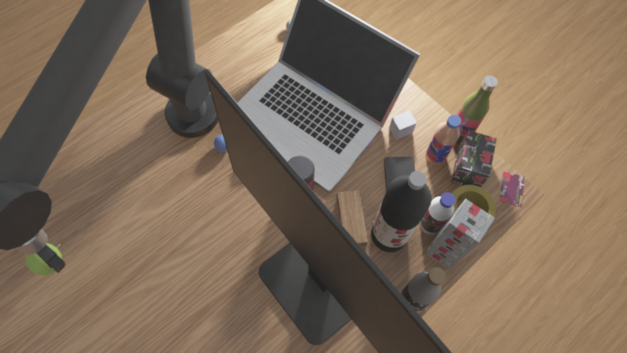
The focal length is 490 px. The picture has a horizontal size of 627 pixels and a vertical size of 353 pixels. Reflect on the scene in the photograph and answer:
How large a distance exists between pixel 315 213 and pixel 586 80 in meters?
1.913

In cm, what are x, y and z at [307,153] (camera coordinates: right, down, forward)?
(-1.5, -5.9, 122.2)

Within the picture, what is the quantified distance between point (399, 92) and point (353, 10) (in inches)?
47.47

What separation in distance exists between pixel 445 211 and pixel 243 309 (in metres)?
0.487

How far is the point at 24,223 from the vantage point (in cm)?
73.9

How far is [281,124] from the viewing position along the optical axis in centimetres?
125.7

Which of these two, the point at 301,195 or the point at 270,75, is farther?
the point at 270,75

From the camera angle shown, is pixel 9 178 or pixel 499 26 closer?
pixel 9 178

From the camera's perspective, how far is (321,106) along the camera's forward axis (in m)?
1.282

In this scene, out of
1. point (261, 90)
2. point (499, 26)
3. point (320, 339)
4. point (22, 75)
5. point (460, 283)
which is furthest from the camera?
point (499, 26)

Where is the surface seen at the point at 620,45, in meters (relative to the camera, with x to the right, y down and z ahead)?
(1.394, -0.593, 2.204)

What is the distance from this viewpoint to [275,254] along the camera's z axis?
1.110 m

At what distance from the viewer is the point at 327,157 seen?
1218 mm

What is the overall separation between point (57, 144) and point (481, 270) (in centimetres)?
145.6

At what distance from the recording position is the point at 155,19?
95.8cm

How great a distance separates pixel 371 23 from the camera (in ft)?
7.308

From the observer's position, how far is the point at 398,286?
43.13 inches
